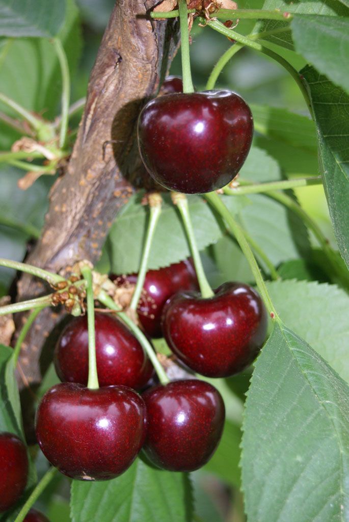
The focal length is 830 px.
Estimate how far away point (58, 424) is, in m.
0.197
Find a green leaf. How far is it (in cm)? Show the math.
Pixel: (331, 150)
Edge pixels: (322, 76), (347, 265)
Size in pixels = √((347 − 322)² + (265 − 76)²) = 191 px
True size ≈ 4.5 cm
Distance = focal length × true size / size in pixels = 830 × 4.5 / 191 = 19.6 cm
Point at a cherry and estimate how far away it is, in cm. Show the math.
Pixel: (194, 139)
Edge pixels: (140, 153), (252, 125)
Size in pixels = √((252 − 140)² + (153 − 125)²) = 115 px
True size ≈ 2.6 cm
Distance = focal length × true size / size in pixels = 830 × 2.6 / 115 = 18.8 cm
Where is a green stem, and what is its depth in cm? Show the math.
Pixel: (235, 14)
Edge pixels: (150, 14), (291, 15)
Size in pixels = √((291 − 150)² + (15 − 14)²) = 141 px
True size ≈ 3.2 cm
Distance = focal length × true size / size in pixels = 830 × 3.2 / 141 = 18.8 cm
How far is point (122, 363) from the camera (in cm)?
21.9
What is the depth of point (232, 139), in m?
0.187
